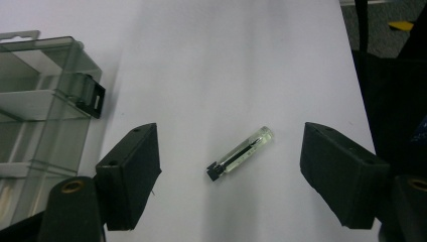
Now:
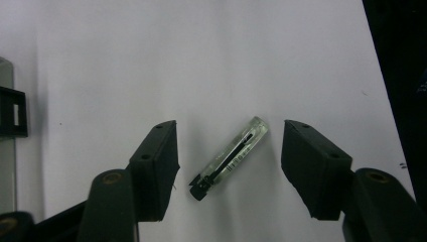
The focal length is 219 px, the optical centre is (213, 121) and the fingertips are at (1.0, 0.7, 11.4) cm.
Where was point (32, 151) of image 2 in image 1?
[99, 130]
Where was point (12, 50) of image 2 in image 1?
[103, 63]
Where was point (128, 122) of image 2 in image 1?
[170, 119]
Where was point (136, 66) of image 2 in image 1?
[184, 82]
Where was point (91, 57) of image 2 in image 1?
[154, 74]
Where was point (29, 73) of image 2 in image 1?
[110, 78]
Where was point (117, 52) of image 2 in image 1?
[172, 72]
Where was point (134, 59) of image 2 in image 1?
[183, 78]
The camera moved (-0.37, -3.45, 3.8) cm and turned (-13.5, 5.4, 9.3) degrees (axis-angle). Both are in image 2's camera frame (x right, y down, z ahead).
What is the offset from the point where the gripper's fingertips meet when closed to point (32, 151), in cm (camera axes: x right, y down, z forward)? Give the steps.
Same point in image 1: (99, 130)
Lens distortion: small
Corrected for the turn = (99, 130) rotated by (13.5, -5.4, -9.3) degrees = (69, 99)
Shift in y = 99 - 151 = -52 px
Pixels from centre = 99 - 121 = -22 px
Depth = (focal length * move down - pixels from centre * move ahead) / shift = (219 * (-3.45) - (-22) * 3.8) / (-52) = (-755.55 - (-83.6)) / (-52) = -671.95 / (-52) = 12.9 cm
Right of the camera = (x - centre x) * depth / focal length = (32 - 213) * 12.9 / 219 = -10.7 cm
Down from the camera = (y - centre y) * depth / focal length = (151 - 121) * 12.9 / 219 = 1.8 cm
Offset = (right, down, depth) - fingertips = (-10.7, 1.8, 12.9) - (1.0, 0.7, 11.4) = (-11.7, 1.1, 1.5) cm
Is that point where the fingertips would close? no
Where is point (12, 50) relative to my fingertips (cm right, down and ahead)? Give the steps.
Same point in image 1: (103, 63)
Lens distortion: small
Corrected for the turn = (103, 63) rotated by (13.5, -5.4, -9.3) degrees = (50, 22)
Shift in x = 50 - 12 = 38 px
Pixels from centre = 50 - 213 = -163 px
Depth = (focal length * move right - pixels from centre * move ahead) / shift = (219 * (-0.37) - (-163) * 3.8) / 38 = (-81.03 - (-619.4)) / 38 = 538.37 / 38 = 14.2 cm
Right of the camera = (x - centre x) * depth / focal length = (12 - 213) * 14.2 / 219 = -13.0 cm
Down from the camera = (y - centre y) * depth / focal length = (50 - 121) * 14.2 / 219 = -4.6 cm
Offset = (right, down, depth) - fingertips = (-13.0, -4.6, 14.2) - (1.0, 0.7, 11.4) = (-14.0, -5.3, 2.8) cm
Is that point where the fingertips would close? no
